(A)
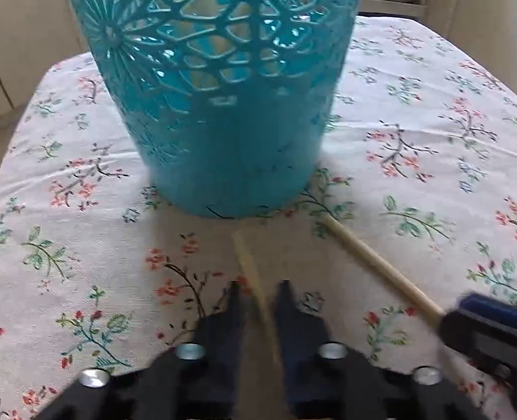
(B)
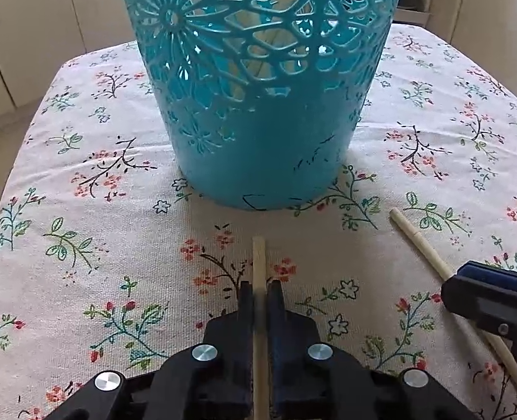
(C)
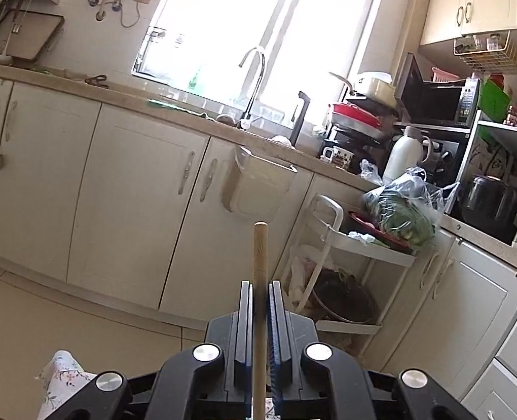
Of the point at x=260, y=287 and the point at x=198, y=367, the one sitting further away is the point at x=260, y=287.
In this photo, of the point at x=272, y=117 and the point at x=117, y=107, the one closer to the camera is the point at x=117, y=107.
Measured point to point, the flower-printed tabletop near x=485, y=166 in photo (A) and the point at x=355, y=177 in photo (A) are 4.2 inches apart.
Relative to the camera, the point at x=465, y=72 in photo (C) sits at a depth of 51.8 inches.
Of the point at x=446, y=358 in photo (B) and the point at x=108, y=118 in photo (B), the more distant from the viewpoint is the point at x=108, y=118 in photo (B).
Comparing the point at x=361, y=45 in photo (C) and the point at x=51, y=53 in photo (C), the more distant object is the point at x=361, y=45 in photo (C).
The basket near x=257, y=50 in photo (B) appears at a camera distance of 3.4 inches.
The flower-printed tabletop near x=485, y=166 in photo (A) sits 7.0 inches from the camera.
